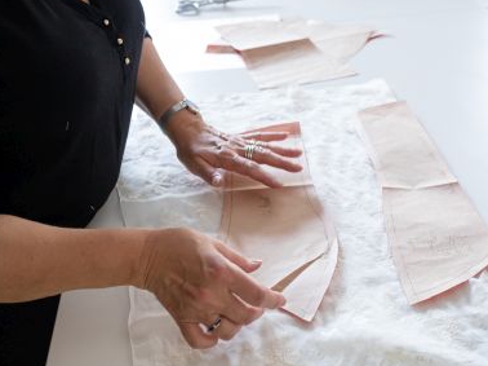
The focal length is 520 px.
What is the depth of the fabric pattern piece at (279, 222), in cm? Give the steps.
Edges: (248, 131), (311, 321)
Real size ~ 23.9 cm
Size in pixels = sqrt((311 - 248)**2 + (321 - 131)**2) = 200 px
Distance from the camera = focal length * real size / size in pixels = 520 * 23.9 / 200 = 62.1 cm
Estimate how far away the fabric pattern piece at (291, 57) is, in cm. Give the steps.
Edges: (208, 44), (374, 37)
Real size ~ 31.0 cm
Size in pixels = sqrt((374 - 208)**2 + (44 - 37)**2) = 166 px
Distance from the camera = focal length * real size / size in pixels = 520 * 31.0 / 166 = 97.1 cm
